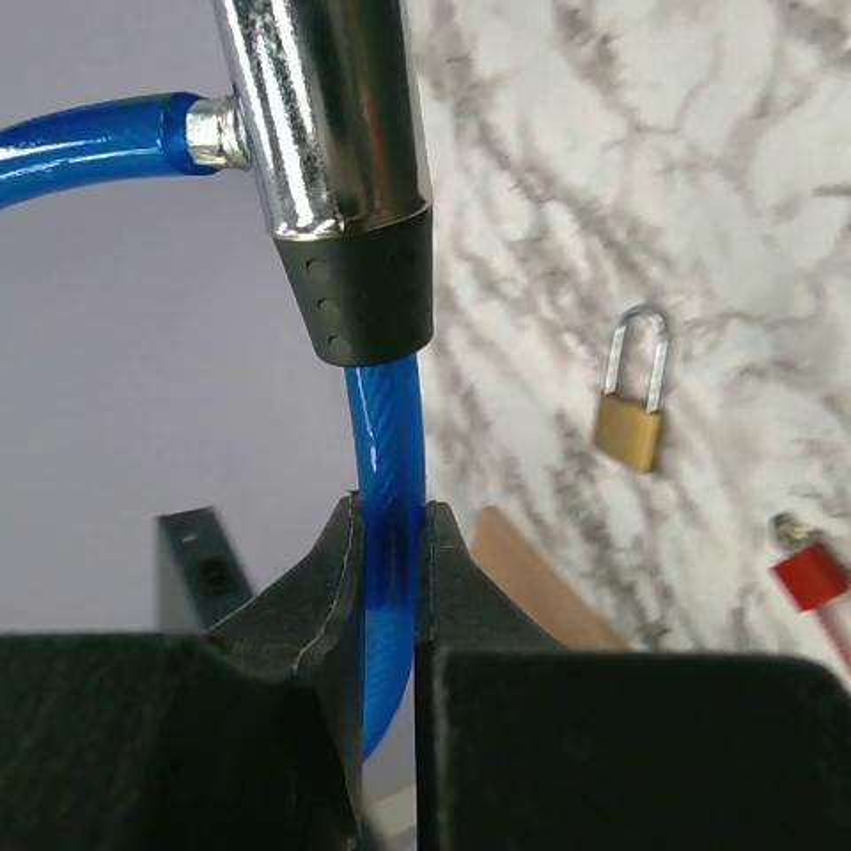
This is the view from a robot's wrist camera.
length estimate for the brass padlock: 11.4 centimetres.
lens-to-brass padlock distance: 50.2 centimetres.
